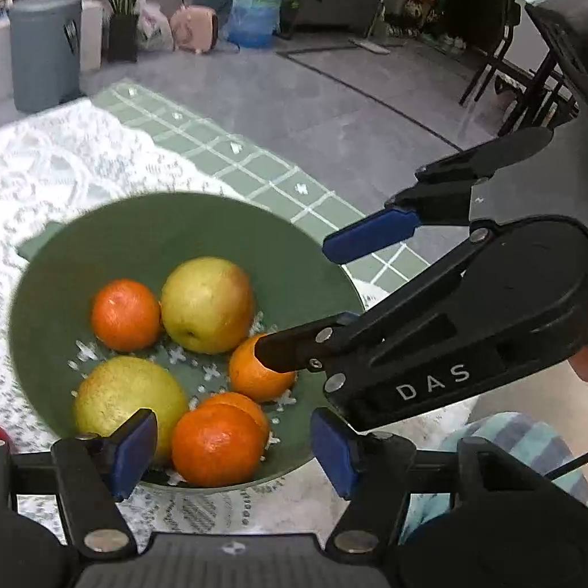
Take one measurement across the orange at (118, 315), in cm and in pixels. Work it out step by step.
True span: about 4.5 cm
Endpoints: (90, 315), (159, 315)
Span in the image = 159 - 90 = 69 px
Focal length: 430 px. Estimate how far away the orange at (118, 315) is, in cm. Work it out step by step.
Distance from the camera = focal length * true span / span in the image = 430 * 4.5 / 69 = 28.0 cm
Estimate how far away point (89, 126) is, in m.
0.466
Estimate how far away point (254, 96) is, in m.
1.557
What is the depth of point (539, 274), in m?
0.086
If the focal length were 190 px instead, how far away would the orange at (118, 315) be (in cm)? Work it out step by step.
Distance from the camera = focal length * true span / span in the image = 190 * 4.5 / 69 = 12.4 cm
